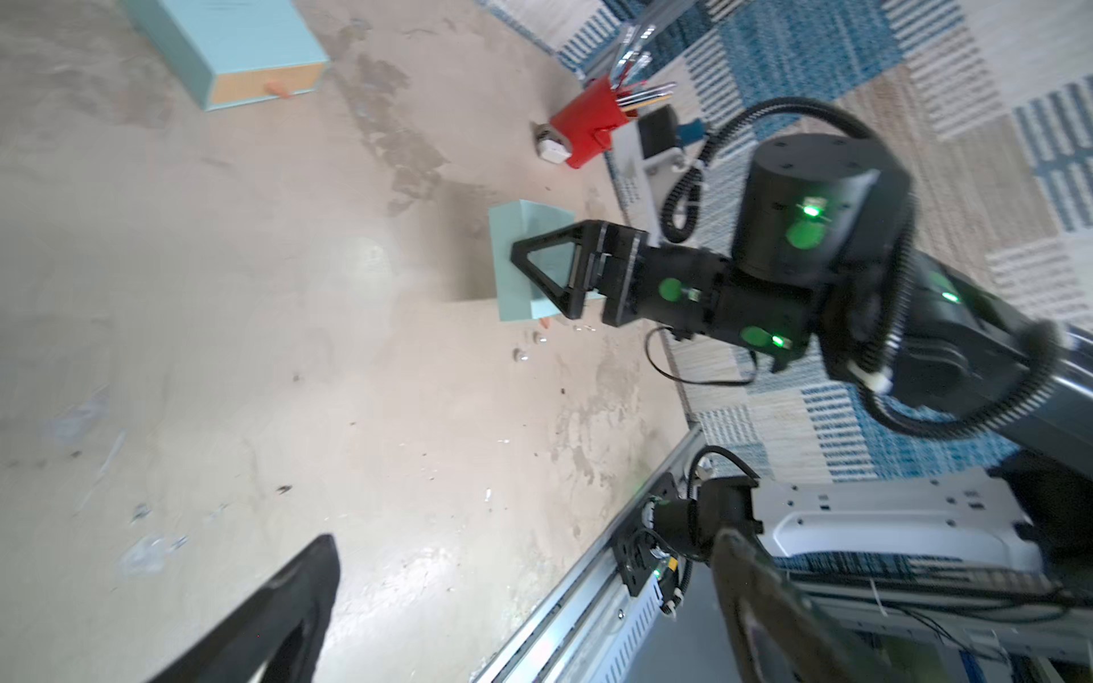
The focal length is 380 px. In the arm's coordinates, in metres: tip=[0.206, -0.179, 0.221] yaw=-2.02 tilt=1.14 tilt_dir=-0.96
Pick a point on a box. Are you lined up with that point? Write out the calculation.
Box: at (241, 50)
Where the gripper would land if it went straight down: (276, 536)
Error right in the image ≈ -0.096 m
Error up in the image ≈ 0.260 m
Image right, in the arm's axes = (cos(yaw), sin(yaw)) = (cos(-2.02), sin(-2.02)) = (-0.434, -0.901)
Image up, in the arm's axes = (-sin(yaw), cos(yaw)) = (0.901, -0.434)
Move = error right * image right + error up * image up = -0.096 * (-0.434, -0.901) + 0.260 * (0.901, -0.434) = (0.276, -0.026) m
Goal = tip + move = (0.206, -0.179) + (0.276, -0.026) = (0.482, -0.205) m
Distance to move = sqrt(0.276^2 + (-0.026)^2) = 0.277 m
Lined up (within 0.02 m)? 0.277 >= 0.02, so no
